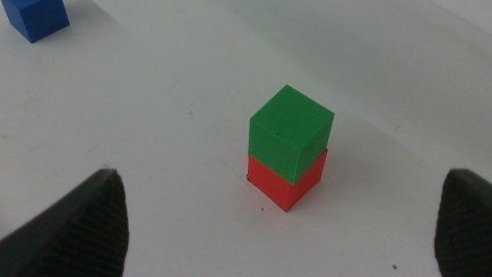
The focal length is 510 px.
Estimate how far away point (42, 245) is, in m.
0.082
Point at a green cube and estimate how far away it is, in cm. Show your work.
Position in the image: (292, 122)
Endpoints: (266, 165), (312, 100)
Apparent span = sqrt((312 - 266)**2 + (165 - 100)**2) = 80 px
Actual span ~ 6.7 cm
Distance = focal length * actual span / apparent span = 510 * 6.7 / 80 = 42.7 cm
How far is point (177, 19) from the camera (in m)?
0.639
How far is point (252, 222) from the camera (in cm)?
45.7
